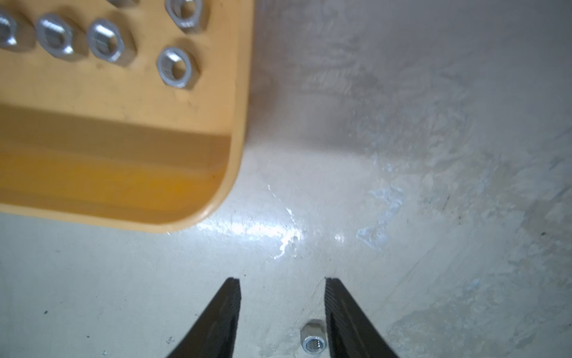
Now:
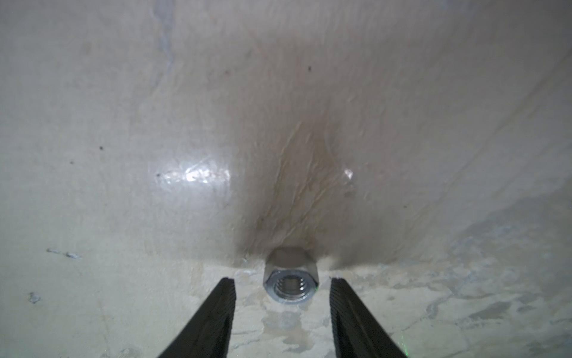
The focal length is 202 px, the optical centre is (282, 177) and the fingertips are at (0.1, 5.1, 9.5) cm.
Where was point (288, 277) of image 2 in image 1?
[312, 340]
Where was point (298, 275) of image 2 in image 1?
[317, 339]
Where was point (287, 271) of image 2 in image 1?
[313, 337]
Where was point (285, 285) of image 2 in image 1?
[310, 345]
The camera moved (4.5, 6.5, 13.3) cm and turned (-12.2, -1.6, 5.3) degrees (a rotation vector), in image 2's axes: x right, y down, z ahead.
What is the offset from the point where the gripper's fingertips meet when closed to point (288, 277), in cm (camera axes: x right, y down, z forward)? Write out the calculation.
Same point in image 1: (312, 340)
Lens distortion: small
Without the rotation = (312, 340) rotated by (12.2, 1.6, -5.3) degrees = (325, 276)
Shift in x = 325 - 288 = 37 px
Pixels from centre = 325 - 282 = 43 px
Depth = (focal length · move right - pixels from centre · move ahead) / shift = (202 · 4.5 - 43 · 13.3) / 37 = (909 - 571.9) / 37 = 337.1 / 37 = 9.1 cm
Right of the camera ≈ 0.3 cm
Down from the camera ≈ 4.2 cm
Offset = (right, down, depth) - fingertips = (0.3, 4.2, 9.1) - (0.1, 5.1, 9.5) = (0.2, -0.9, -0.4) cm
If I closed now, would that point be between the fingertips? yes
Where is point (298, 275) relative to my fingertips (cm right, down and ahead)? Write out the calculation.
Same point in image 1: (317, 339)
Lens distortion: small, but non-square pixels can throw off triangulation
Estimated depth ≈ 9.3 cm
Right of the camera ≈ 0.7 cm
Down from the camera ≈ 4.2 cm
Offset = (right, down, depth) - fingertips = (0.7, 4.2, 9.3) - (0.1, 5.1, 9.5) = (0.6, -0.9, -0.2) cm
If I closed now, would that point be between the fingertips? yes
